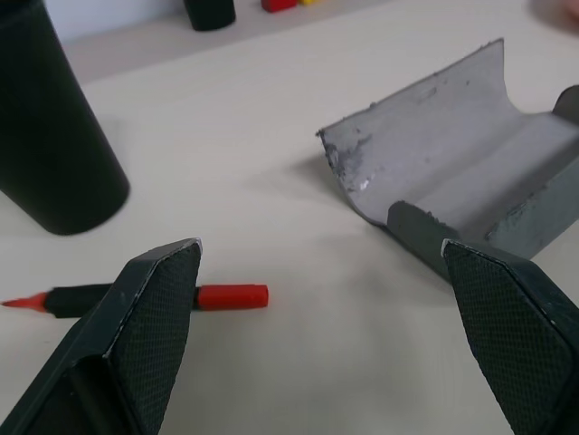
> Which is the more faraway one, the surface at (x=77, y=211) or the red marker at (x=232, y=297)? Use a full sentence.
When the surface at (x=77, y=211) and the red marker at (x=232, y=297) are compared by camera distance, the farther is the surface at (x=77, y=211).
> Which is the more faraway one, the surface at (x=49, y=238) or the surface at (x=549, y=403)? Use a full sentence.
When the surface at (x=49, y=238) and the surface at (x=549, y=403) are compared by camera distance, the farther is the surface at (x=49, y=238).
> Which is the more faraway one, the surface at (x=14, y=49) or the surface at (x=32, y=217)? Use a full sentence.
When the surface at (x=14, y=49) and the surface at (x=32, y=217) are compared by camera distance, the farther is the surface at (x=32, y=217).
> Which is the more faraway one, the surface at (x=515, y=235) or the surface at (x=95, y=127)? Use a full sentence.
When the surface at (x=515, y=235) and the surface at (x=95, y=127) are compared by camera distance, the farther is the surface at (x=95, y=127).
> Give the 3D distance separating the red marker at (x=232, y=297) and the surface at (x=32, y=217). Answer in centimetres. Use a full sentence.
The Euclidean distance from the red marker at (x=232, y=297) to the surface at (x=32, y=217) measures 14.9 centimeters.
